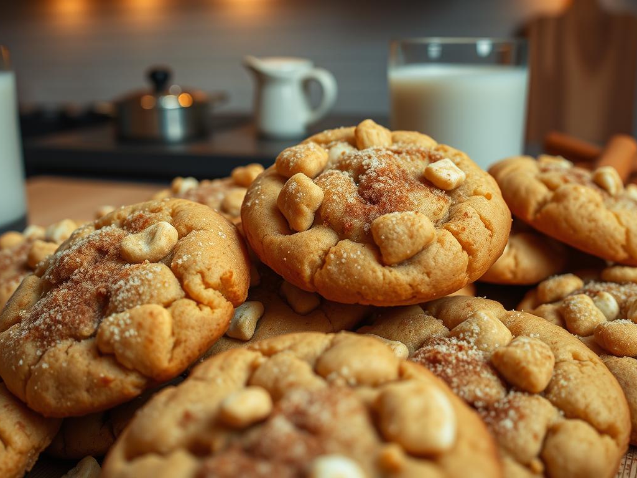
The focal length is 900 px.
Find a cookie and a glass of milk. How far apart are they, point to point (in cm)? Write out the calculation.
Cookie: pixel (376, 218), depth ≈ 30.1 cm
Glass of milk: pixel (461, 93), depth ≈ 45.2 cm
Gap in the image plane ≈ 8.7 cm
Depth gap = 45.2 - 30.1 = 15.1 cm
Straight-line distance = sqrt(gap in the image plane^2 + depth gap^2) = sqrt(8.7^2 + 15.1^2) = 17.4 cm
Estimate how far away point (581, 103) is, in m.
0.659
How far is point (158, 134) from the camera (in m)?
0.632
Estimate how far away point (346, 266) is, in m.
0.295
